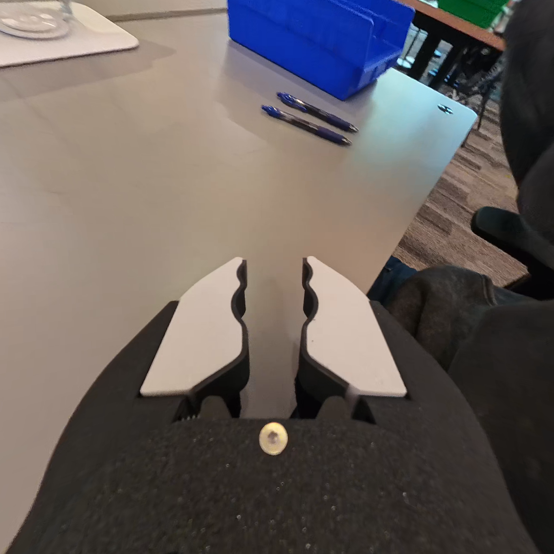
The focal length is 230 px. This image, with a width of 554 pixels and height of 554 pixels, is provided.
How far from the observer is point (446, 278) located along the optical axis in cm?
35.6

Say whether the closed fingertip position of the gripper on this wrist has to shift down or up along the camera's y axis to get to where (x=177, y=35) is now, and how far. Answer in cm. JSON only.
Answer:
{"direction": "up", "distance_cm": 42.2}

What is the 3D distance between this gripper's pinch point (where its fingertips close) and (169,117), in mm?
276

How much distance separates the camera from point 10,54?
284 millimetres

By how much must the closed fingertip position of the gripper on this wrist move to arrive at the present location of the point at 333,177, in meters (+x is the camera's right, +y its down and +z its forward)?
(0.073, -0.117, 0.153)

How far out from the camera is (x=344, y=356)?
0.233ft

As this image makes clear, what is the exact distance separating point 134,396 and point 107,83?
412 mm

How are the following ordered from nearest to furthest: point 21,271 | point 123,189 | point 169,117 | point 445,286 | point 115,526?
1. point 115,526
2. point 21,271
3. point 123,189
4. point 169,117
5. point 445,286

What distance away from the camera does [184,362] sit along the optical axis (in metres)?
0.069

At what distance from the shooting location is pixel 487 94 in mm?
2132

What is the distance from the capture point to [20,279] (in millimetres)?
164

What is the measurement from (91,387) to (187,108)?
35.8 centimetres

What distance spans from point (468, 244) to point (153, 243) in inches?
70.03

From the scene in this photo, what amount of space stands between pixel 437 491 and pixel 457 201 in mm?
2108

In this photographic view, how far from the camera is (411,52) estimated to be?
3.027 metres

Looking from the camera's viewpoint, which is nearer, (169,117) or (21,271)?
(21,271)

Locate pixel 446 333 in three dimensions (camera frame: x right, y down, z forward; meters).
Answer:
(0.208, 0.069, 0.285)

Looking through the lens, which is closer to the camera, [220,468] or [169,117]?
[220,468]

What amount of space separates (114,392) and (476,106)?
4.008 m

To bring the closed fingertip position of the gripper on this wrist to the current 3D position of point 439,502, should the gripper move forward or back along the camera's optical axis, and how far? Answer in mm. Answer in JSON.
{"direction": "back", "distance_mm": 103}

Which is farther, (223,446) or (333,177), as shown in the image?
(333,177)

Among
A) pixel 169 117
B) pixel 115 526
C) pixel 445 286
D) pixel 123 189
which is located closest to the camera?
pixel 115 526

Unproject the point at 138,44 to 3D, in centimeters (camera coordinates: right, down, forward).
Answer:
(-21.7, -36.4, 36.3)

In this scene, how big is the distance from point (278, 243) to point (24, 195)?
22.1 centimetres

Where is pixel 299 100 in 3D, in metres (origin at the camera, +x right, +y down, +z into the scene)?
(0.036, -0.275, 0.361)

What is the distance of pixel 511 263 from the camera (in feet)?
4.635

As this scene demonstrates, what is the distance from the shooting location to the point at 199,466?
45mm
